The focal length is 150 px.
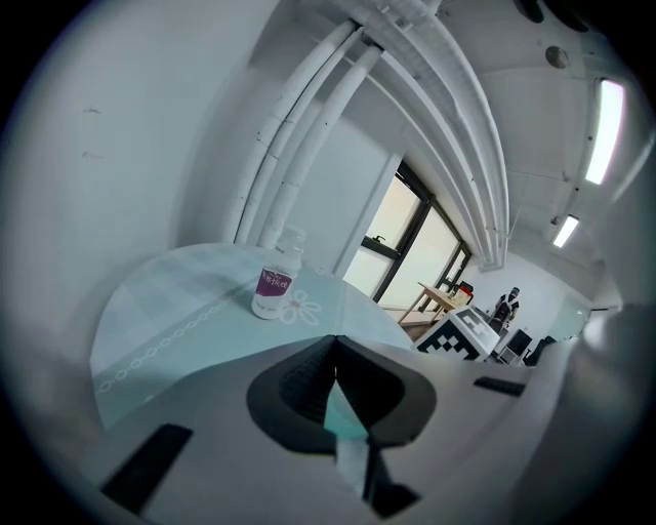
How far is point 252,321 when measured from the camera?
275 millimetres

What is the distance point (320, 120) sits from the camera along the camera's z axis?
19.88 inches

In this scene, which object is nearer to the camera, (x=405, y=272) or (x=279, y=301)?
(x=279, y=301)

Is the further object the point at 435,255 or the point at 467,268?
the point at 467,268

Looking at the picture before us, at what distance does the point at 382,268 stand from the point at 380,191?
41.04 inches

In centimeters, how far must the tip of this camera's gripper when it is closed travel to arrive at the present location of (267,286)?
20.5

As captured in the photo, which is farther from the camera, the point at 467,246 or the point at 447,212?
the point at 467,246

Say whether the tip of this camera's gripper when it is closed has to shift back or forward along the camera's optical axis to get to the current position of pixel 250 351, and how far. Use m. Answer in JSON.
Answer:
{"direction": "forward", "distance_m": 0.107}

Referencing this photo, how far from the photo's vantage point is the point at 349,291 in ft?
2.101

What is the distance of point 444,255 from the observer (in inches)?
96.45

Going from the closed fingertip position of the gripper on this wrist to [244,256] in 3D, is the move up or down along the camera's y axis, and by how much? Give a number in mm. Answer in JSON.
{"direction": "up", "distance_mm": 72}

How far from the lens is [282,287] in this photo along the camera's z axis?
0.277 meters

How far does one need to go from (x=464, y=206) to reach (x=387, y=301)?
172.3cm

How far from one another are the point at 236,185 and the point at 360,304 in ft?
2.175

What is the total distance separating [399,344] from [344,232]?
78.7 centimetres

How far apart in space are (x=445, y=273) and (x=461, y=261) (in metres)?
0.847

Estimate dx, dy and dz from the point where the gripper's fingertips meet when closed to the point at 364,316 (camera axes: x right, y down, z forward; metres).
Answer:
(0.107, 0.129, 0.389)

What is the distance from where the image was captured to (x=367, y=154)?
855 mm

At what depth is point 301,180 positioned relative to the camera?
0.604 metres

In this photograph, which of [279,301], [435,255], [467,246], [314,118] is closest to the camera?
[279,301]

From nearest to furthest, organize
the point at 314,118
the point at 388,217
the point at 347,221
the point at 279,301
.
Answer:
the point at 279,301 < the point at 314,118 < the point at 347,221 < the point at 388,217

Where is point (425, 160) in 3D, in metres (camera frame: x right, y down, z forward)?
(0.820, -0.873, 1.061)

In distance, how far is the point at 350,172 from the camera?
0.872 m

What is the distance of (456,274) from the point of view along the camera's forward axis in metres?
3.097

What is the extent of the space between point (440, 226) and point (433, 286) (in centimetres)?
135.6

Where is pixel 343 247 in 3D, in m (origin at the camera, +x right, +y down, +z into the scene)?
(0.100, -0.105, 1.110)

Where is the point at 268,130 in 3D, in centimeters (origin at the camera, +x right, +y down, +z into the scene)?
(-23.3, -49.5, 45.5)
